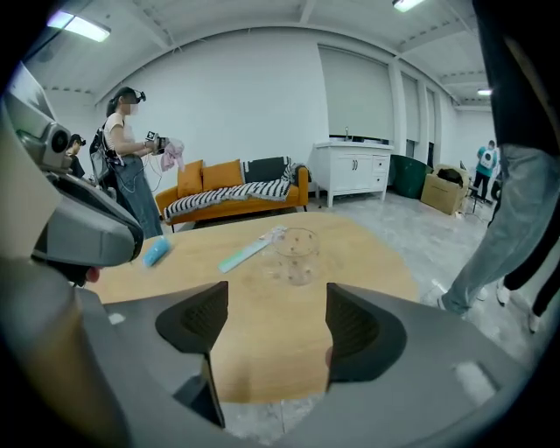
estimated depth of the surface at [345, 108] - 1.58 meters
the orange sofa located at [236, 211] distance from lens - 1.33 meters
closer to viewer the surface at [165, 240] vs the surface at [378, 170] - The surface at [165, 240]
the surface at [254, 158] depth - 1.72 meters
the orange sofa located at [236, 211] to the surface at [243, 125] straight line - 1.19 meters
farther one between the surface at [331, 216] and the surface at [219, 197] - The surface at [219, 197]
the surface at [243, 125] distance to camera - 1.51 meters
